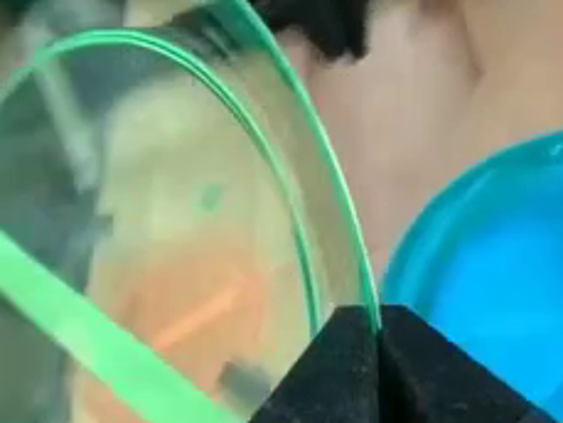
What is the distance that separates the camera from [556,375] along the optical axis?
0.908 ft

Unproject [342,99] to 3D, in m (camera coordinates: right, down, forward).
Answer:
(0.048, -0.088, 0.624)

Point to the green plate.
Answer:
(92, 220)

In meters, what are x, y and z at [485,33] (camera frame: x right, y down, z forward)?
(0.155, -0.135, 0.598)

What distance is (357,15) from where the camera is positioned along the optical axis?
0.392 meters

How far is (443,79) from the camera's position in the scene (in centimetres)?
58.8

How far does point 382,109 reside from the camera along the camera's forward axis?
1.966ft

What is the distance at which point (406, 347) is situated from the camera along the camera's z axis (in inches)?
3.54

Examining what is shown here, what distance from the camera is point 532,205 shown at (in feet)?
1.050

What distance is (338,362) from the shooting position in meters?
0.085

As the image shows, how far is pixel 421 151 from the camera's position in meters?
0.558

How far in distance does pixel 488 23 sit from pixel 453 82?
0.060 m
